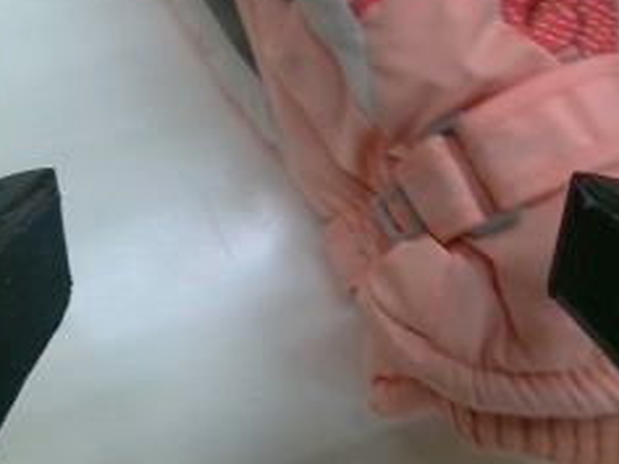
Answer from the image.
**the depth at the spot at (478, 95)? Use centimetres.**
11.6 centimeters

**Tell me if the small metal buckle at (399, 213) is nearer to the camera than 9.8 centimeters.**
No

